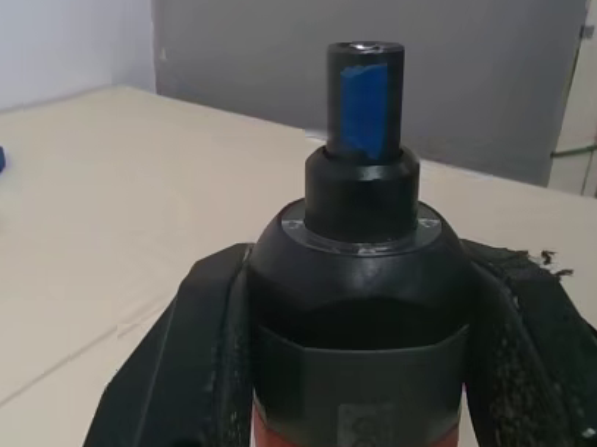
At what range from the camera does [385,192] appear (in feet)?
0.26

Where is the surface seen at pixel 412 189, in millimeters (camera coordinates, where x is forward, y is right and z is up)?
(80, 16, 5)

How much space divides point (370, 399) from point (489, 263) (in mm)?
26

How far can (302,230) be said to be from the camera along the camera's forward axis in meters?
0.08

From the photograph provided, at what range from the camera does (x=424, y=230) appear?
3.27 inches

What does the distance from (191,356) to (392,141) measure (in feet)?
0.12

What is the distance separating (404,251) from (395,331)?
11 mm

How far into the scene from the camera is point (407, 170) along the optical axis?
0.08m

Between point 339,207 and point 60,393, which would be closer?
point 339,207

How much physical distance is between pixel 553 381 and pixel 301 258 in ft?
0.11

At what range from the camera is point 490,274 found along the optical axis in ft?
0.26

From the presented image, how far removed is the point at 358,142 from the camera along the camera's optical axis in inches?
3.04

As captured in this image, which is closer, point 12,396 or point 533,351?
point 533,351

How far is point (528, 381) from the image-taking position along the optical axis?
67 millimetres

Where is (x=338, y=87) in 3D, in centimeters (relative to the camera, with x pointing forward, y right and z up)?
(7.6, 0.5, 1.8)

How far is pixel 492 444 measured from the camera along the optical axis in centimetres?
7.8

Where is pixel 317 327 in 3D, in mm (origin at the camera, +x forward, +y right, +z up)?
(77, 3, -14)

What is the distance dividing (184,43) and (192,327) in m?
0.78

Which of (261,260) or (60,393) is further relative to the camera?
(60,393)

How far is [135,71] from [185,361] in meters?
0.80

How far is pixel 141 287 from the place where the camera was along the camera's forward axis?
335 millimetres
